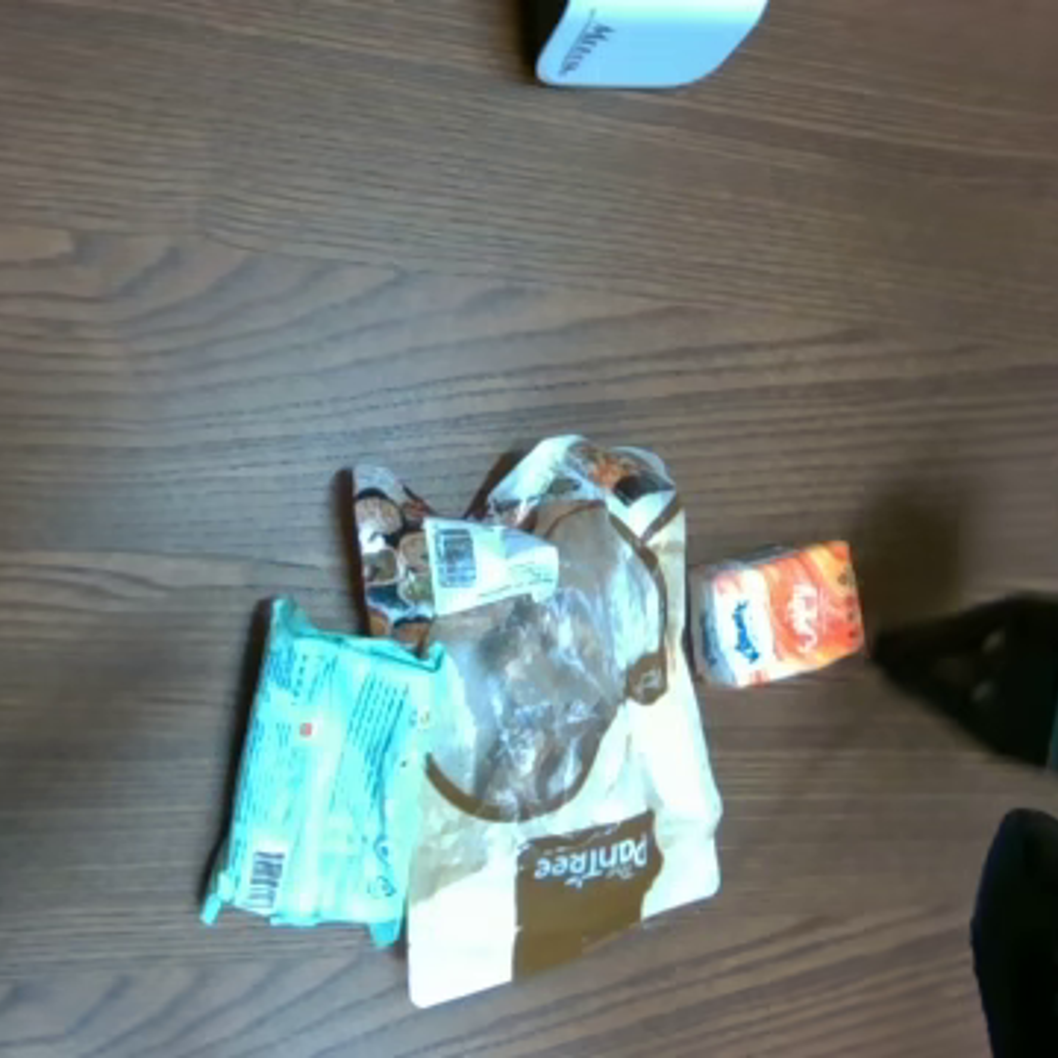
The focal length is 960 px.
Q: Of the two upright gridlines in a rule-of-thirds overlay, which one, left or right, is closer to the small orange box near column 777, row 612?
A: right
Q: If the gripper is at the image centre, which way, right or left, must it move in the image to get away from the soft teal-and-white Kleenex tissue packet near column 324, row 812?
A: right
